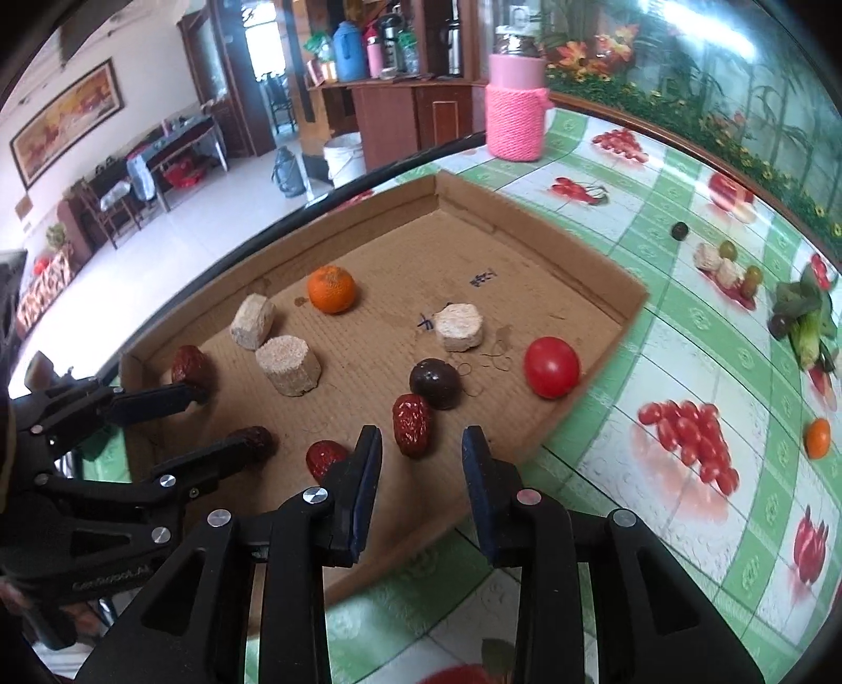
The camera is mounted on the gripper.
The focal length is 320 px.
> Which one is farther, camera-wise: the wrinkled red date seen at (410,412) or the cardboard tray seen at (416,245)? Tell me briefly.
I think the cardboard tray.
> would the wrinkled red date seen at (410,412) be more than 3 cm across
no
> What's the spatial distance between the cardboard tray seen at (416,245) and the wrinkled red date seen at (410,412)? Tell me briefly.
Close to 15.1 cm.
